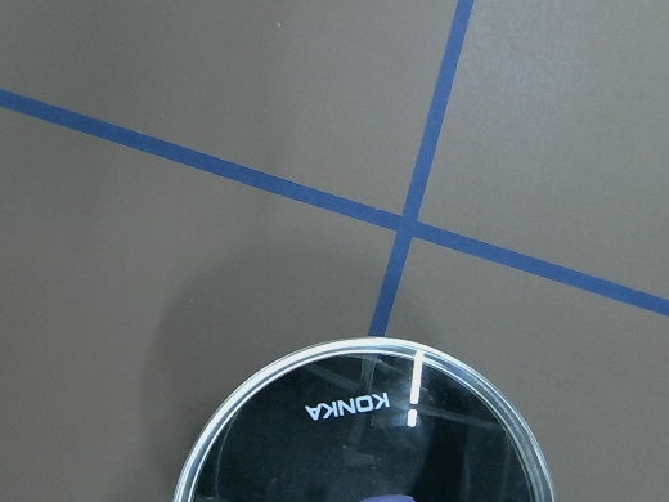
The camera sees point column 402, row 92 at a depth of 38.0 cm.
The camera sees point column 526, row 327 at a depth of 37.7 cm.
The camera sees point column 522, row 107 at a depth of 38.9 cm.
The camera sees point column 489, row 207 at a depth of 38.1 cm.
The camera sees point column 77, row 237 at a depth of 34.6 cm.
